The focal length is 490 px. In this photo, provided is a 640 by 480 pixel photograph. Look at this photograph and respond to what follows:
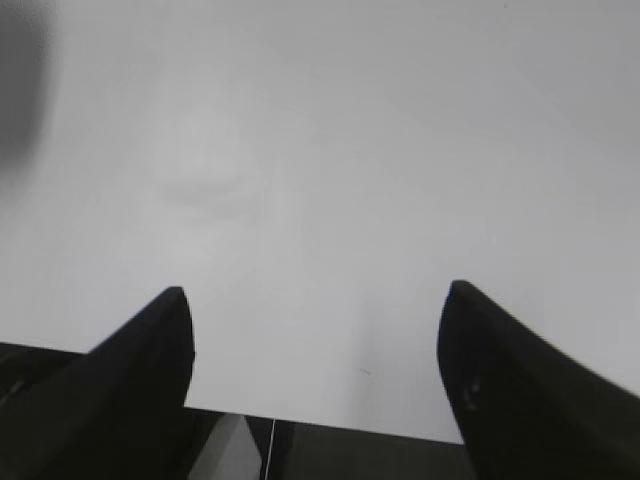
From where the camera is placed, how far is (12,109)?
334mm

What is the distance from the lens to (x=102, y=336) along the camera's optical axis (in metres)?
0.319

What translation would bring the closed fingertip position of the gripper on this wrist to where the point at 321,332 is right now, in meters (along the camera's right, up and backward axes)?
(0.001, -0.047, -0.200)

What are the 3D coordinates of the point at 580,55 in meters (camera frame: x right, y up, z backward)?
(0.178, 0.114, -0.341)

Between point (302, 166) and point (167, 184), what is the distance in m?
0.091

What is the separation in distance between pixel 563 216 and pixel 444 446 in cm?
17.0

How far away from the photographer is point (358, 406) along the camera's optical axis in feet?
1.035

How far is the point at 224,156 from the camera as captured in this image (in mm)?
332

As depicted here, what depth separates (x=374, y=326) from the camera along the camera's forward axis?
322 mm

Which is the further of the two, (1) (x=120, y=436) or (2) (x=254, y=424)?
(2) (x=254, y=424)

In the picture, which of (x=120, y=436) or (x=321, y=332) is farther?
(x=321, y=332)

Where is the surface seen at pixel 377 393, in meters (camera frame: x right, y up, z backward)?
(0.036, -0.111, -0.317)

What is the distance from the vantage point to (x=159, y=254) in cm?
32.5

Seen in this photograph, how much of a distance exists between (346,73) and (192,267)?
0.168 m

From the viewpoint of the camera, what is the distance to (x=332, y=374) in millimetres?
318

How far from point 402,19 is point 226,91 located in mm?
131

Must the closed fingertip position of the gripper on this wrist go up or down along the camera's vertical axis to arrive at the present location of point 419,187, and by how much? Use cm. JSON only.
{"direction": "up", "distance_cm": 4.9}

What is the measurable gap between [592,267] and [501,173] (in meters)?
0.086

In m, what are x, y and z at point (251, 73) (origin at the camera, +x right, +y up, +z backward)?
(-0.048, 0.102, -0.337)

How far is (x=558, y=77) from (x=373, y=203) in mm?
154

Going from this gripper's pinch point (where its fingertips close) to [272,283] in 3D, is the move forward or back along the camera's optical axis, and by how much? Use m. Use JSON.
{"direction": "forward", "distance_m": 0.203}

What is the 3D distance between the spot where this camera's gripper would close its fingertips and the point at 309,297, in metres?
0.204

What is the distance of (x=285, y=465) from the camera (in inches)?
12.37

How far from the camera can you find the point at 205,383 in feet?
1.035
